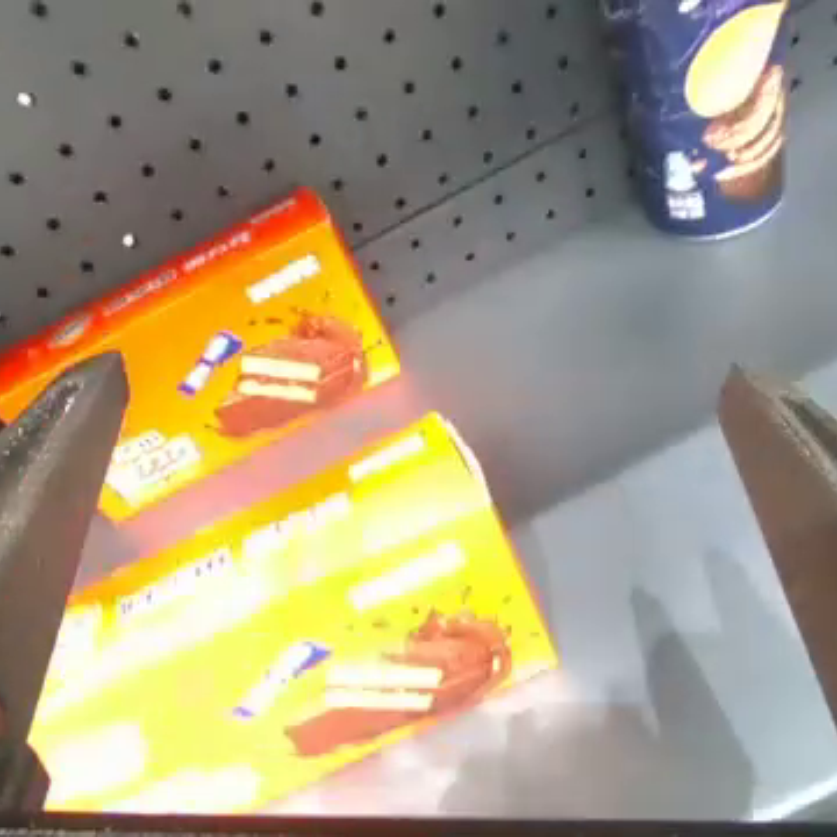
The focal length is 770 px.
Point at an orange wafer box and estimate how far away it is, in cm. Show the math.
Position in the image: (247, 335)
Edges: (142, 277), (238, 458)
Apparent span = √((238 − 142)² + (458 − 277)²) = 205 px
True span ≈ 10.5 cm
Distance = focal length × true span ÷ apparent span = 770 × 10.5 ÷ 205 = 39.4 cm
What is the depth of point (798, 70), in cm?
42.1
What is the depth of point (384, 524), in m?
0.21
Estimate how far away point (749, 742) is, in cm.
23.5
